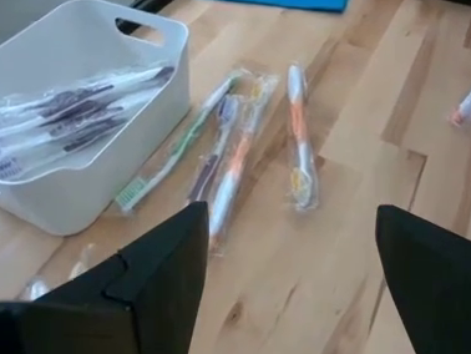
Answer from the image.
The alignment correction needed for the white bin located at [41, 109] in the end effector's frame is 0.182 meters left and 0.023 meters down.
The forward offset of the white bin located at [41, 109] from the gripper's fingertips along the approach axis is 0.214 meters.
